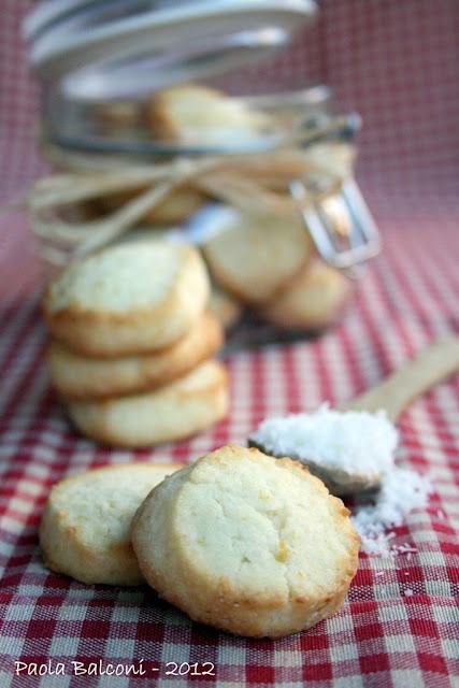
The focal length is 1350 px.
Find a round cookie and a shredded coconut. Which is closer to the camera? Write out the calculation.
Round cookie: pixel (247, 544), depth ≈ 30.1 cm
Shredded coconut: pixel (332, 439), depth ≈ 35.0 cm
Comparison: 30.1 < 35.0
Closer to the camera: round cookie
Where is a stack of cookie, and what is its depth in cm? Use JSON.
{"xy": [135, 344], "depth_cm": 38.3}
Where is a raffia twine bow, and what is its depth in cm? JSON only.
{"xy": [174, 173], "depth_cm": 42.9}
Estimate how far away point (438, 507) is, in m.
0.354
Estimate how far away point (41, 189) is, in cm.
44.3
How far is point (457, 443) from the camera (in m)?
0.398
